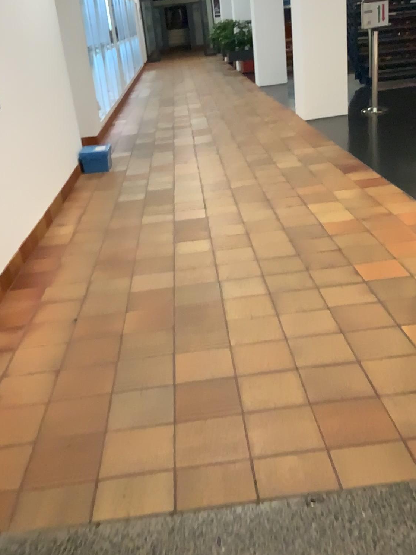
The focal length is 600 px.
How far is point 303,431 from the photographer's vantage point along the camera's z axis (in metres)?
2.06

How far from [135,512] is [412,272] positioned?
6.42 ft

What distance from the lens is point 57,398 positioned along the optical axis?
2.43m

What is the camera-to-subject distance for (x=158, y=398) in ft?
7.71

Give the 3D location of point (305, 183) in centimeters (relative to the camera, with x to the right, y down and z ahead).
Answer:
(82, -79, 491)

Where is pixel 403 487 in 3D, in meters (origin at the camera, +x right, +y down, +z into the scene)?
(0.58, 0.62, 1.79)

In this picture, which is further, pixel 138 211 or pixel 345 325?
pixel 138 211

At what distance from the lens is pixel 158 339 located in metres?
2.80

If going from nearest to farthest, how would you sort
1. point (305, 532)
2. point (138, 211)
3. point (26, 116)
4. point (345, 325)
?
point (305, 532), point (345, 325), point (26, 116), point (138, 211)

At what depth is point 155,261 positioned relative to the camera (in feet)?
12.1

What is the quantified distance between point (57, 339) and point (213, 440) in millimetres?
1152

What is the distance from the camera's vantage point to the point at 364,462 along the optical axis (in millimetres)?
1896

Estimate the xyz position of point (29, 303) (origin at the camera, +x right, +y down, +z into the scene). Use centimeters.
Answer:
(-99, 14, 333)

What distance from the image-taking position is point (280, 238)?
12.5 ft

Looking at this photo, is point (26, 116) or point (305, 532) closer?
point (305, 532)

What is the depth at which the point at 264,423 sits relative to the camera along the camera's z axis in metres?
2.13

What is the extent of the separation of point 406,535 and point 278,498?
0.37m

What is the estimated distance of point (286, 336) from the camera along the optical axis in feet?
8.79

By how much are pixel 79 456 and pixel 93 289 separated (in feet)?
4.76

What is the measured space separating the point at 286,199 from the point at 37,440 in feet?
9.55

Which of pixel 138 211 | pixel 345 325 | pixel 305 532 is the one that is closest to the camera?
pixel 305 532

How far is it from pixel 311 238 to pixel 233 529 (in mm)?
2329
